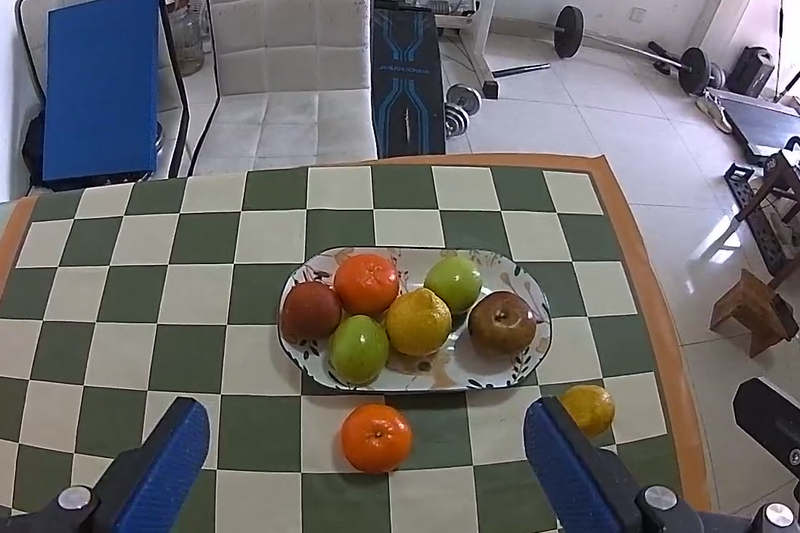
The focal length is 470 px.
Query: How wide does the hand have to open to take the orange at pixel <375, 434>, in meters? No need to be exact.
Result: The orange at pixel <375, 434>: about 0.06 meters.
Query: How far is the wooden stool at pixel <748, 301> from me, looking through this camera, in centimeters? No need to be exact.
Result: Maybe 113 centimeters.
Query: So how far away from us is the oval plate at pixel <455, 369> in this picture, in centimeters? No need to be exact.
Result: I'd estimate 44 centimeters.
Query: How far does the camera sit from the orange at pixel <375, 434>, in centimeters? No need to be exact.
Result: It's 37 centimeters away.
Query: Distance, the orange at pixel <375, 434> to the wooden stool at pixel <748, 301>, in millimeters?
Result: Close to 1459 millimeters.
